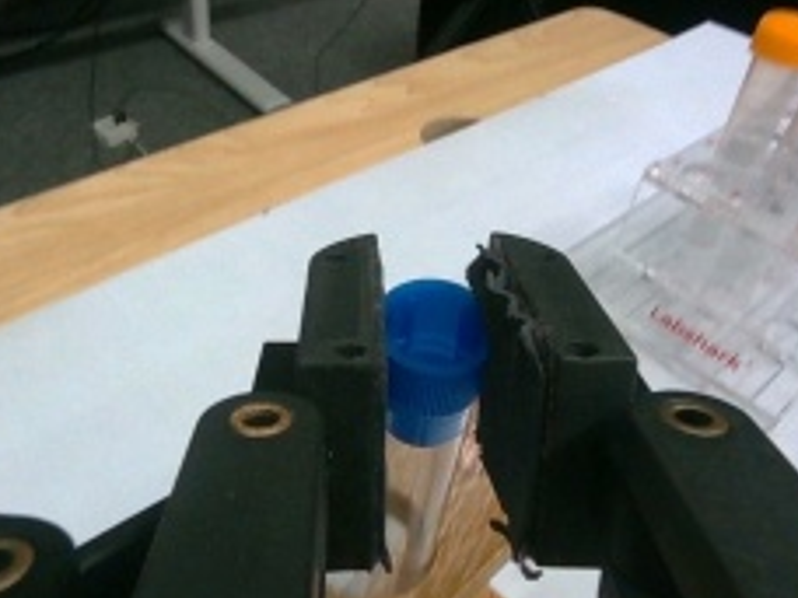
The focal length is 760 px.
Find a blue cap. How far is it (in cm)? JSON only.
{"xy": [435, 323], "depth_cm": 9.1}
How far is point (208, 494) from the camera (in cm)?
6.1
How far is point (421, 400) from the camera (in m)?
0.089
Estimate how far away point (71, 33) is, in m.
1.823
